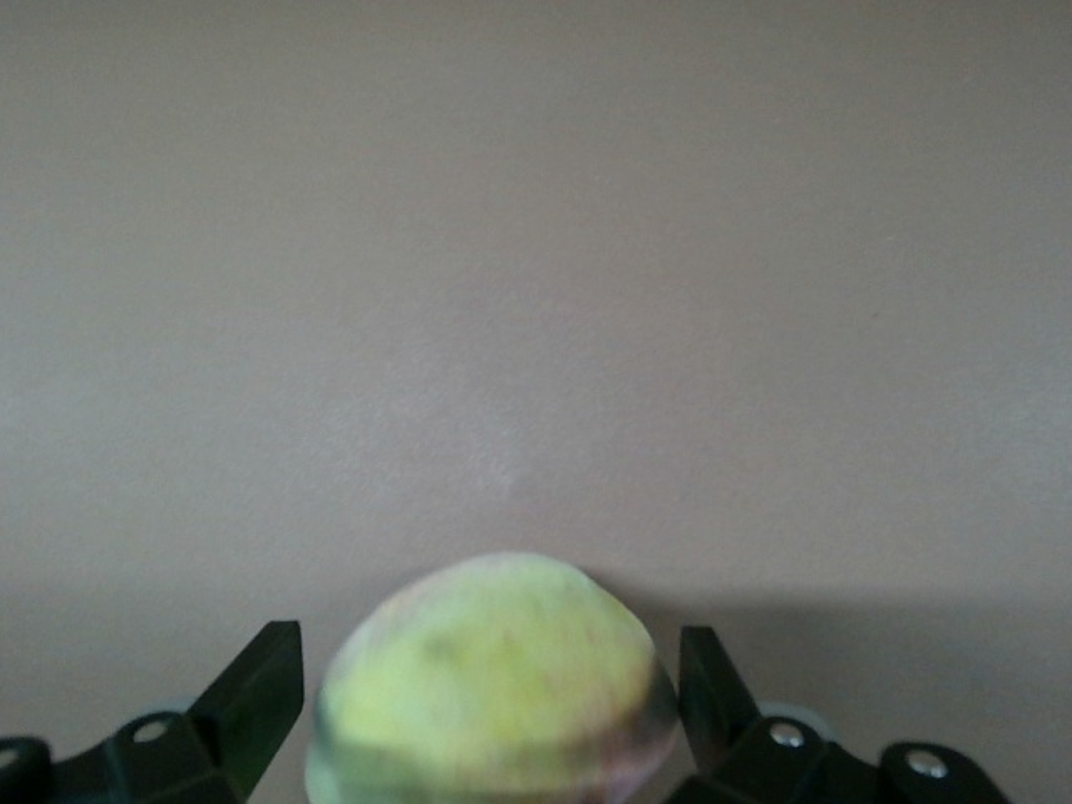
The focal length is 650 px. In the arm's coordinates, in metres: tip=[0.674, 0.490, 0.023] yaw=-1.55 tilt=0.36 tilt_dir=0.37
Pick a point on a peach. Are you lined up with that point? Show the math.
Peach: at (486, 670)
Where the gripper would land: (497, 640)
Error right in the picture ≈ 0.005 m
Error up in the picture ≈ -0.001 m
Picture right, in the arm's axes = (cos(yaw), sin(yaw)) = (cos(-1.55), sin(-1.55)) = (0.021, -1.000)
Picture up, in the arm's axes = (-sin(yaw), cos(yaw)) = (1.000, 0.021)
Move = error right * picture right + error up * picture up = 0.005 * (0.021, -1.000) + (-0.001) * (1.000, 0.021) = (-0.001, -0.005) m
New position = tip + move = (0.674, 0.490) + (-0.001, -0.005) = (0.673, 0.485) m
Distance to move = sqrt((-0.001)^2 + (-0.005)^2) = 0.005 m
Lined up (within 0.02 m)? 0.005 < 0.02, so yes
